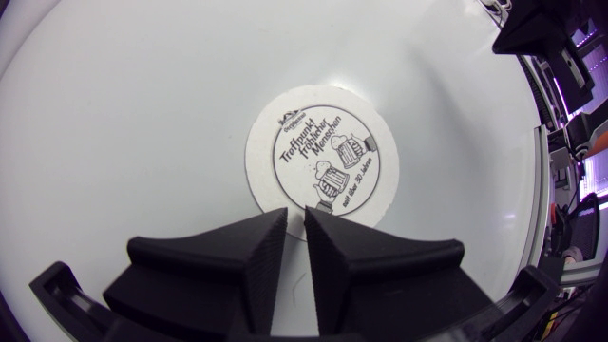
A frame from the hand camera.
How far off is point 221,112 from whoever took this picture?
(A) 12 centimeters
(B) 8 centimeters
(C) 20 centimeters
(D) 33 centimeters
A
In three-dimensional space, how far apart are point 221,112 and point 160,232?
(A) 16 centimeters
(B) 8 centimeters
B
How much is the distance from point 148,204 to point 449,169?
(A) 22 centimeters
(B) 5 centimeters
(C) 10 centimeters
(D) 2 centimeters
A
